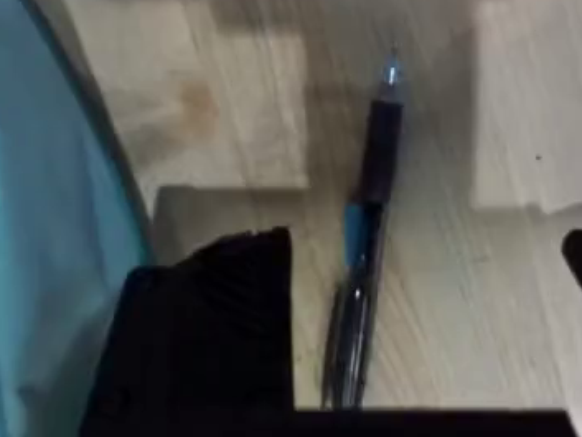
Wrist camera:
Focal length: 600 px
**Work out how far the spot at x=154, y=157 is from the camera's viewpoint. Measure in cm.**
21.3 cm

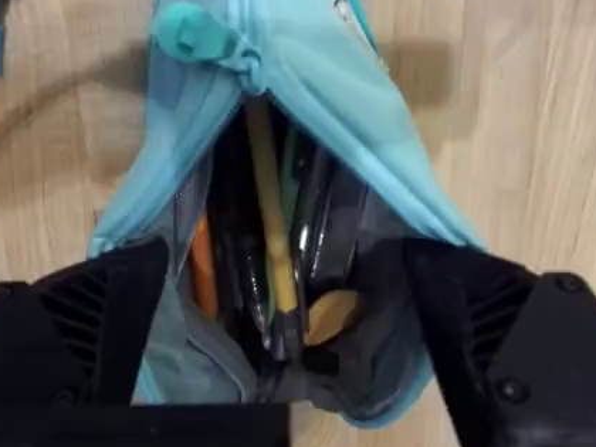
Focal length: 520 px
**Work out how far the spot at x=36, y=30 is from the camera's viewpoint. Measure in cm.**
22.2 cm

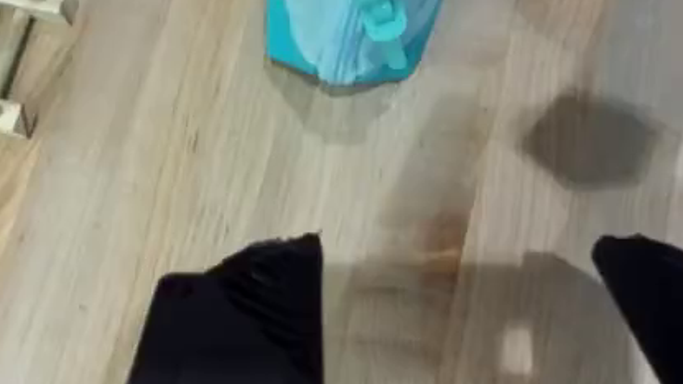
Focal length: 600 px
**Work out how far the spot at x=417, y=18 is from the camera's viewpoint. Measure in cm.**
27.9 cm

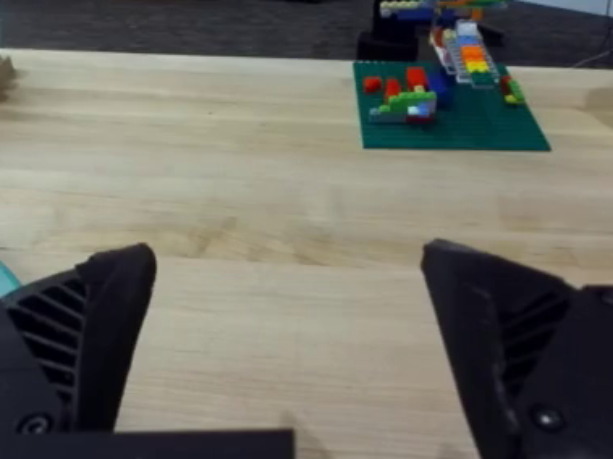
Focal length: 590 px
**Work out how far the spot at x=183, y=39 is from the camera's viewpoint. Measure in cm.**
268.6 cm

